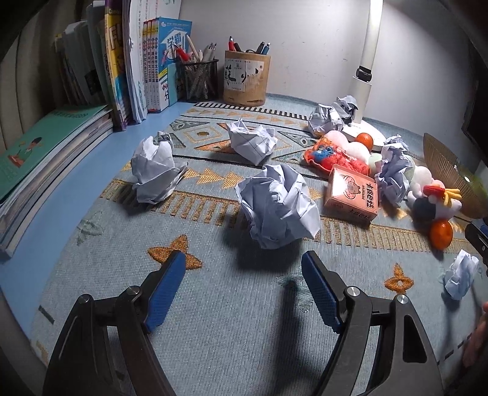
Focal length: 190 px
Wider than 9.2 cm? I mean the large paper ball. no
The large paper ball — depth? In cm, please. 11.0 cm
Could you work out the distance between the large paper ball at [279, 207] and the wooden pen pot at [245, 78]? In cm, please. 32.4 cm
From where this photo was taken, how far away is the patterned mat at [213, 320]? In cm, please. 10.4 cm
